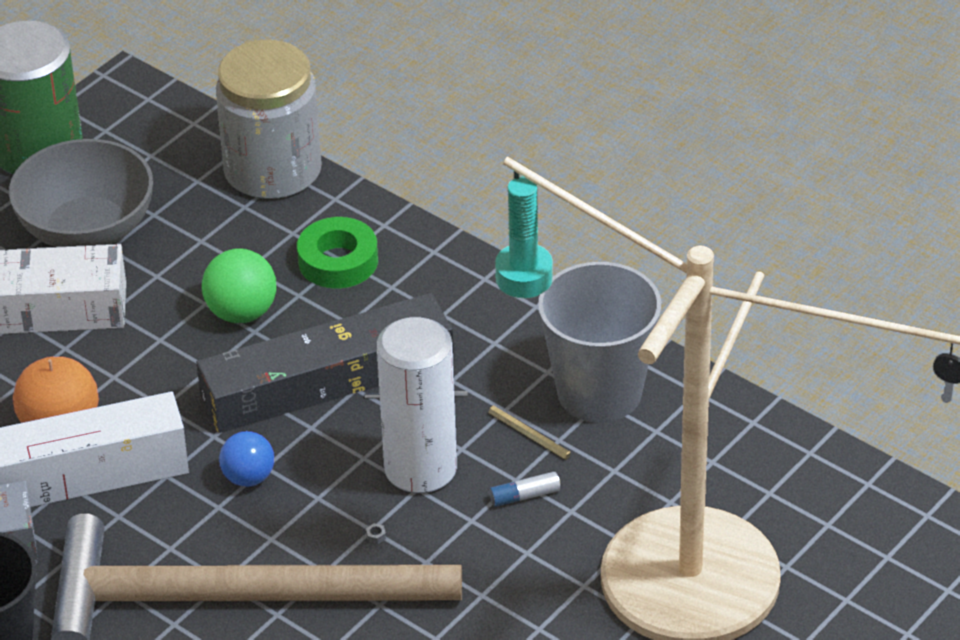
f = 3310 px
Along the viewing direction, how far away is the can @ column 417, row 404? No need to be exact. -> 2.4 metres
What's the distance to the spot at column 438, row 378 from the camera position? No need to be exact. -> 2.3 metres
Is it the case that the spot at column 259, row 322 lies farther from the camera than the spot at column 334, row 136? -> no
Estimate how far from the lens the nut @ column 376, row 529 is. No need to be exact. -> 2.4 metres
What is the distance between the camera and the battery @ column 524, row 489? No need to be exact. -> 2.4 metres
